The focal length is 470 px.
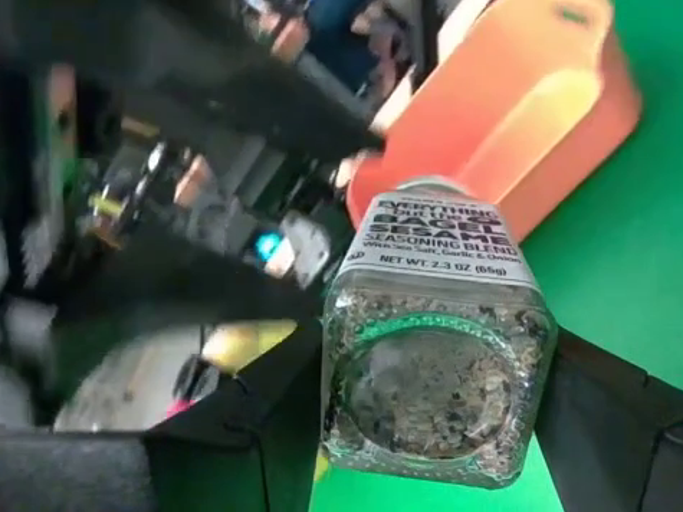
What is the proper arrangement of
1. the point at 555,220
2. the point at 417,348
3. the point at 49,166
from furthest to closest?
1. the point at 555,220
2. the point at 49,166
3. the point at 417,348

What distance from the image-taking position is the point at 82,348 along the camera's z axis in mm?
136

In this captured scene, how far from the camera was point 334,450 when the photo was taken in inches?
3.51

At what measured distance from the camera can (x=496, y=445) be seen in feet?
0.271

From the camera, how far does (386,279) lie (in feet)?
0.269

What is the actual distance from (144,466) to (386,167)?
387mm

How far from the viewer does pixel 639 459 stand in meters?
0.058

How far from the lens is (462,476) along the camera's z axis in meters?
0.086

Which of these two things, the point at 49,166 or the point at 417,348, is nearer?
the point at 417,348

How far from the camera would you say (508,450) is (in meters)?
0.083

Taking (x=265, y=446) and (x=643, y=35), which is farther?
(x=643, y=35)

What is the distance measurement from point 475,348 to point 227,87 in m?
0.074

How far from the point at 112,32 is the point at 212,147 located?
1.142ft

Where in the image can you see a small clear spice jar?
[433, 355]

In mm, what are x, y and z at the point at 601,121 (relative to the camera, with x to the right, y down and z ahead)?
(156, -81, 267)

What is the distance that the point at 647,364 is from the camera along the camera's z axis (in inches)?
8.58

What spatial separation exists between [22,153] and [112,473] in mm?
112

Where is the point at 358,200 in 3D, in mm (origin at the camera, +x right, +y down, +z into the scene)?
(15, -45, 381)
